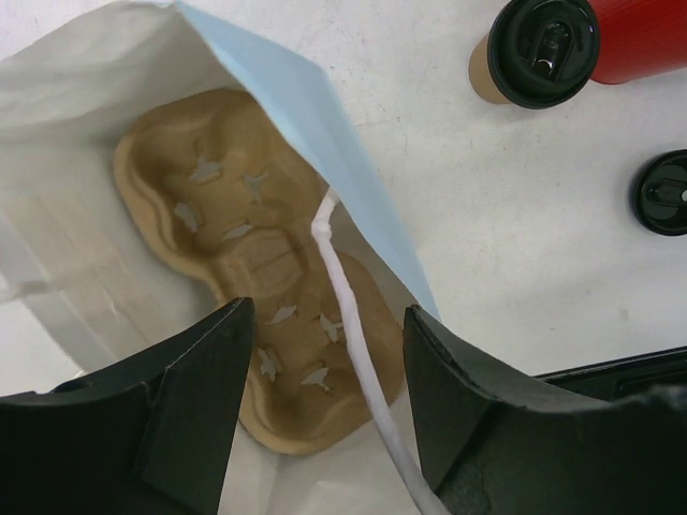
**Splitting the image down the middle and listing items per half, on which half's list, left or right, does the black lid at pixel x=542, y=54 appear?**
right

**Which half of the photo, left or right, would you crop off to keep the black lid?**
left

